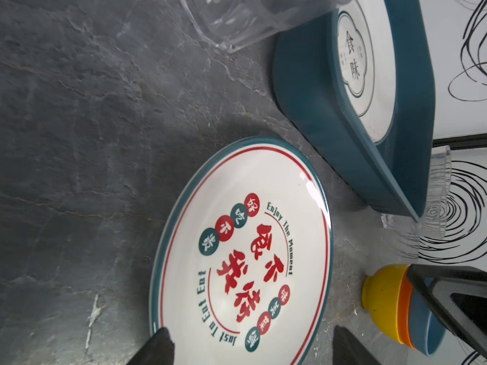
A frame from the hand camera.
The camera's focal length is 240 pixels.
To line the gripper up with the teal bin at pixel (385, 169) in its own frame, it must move 0.8 cm up.
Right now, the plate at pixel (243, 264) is 10.1 cm from the gripper tips.
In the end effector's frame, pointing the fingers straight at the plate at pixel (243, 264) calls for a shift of 0.7 cm left and 4.3 cm down.
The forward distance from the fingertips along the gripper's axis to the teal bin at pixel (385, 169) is 16.0 cm.
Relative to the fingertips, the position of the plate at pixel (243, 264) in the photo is higher.
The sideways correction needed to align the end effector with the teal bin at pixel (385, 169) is 13.3 cm right.
